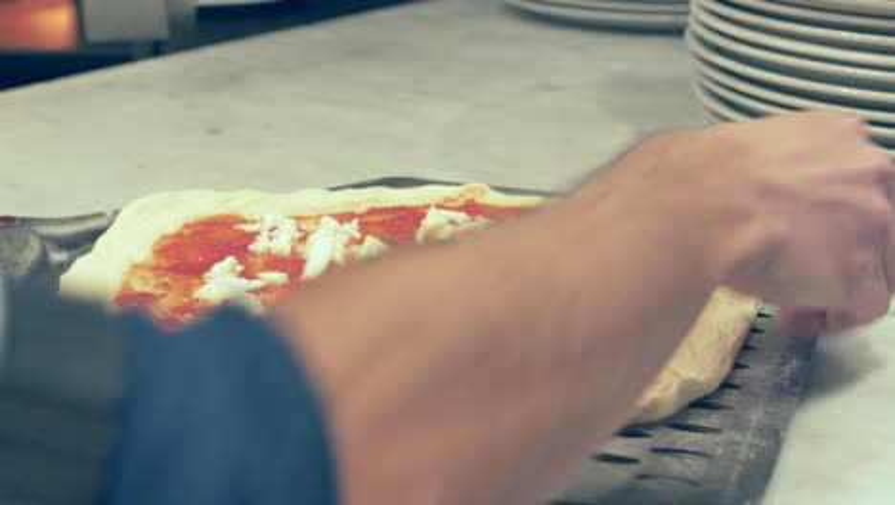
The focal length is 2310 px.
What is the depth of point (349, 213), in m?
1.21
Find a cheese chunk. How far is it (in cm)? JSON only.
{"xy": [446, 224], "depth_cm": 112.5}
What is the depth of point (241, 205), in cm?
121.0
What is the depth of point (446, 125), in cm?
143.9
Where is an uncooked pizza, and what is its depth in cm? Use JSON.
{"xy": [331, 238], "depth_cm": 113.2}
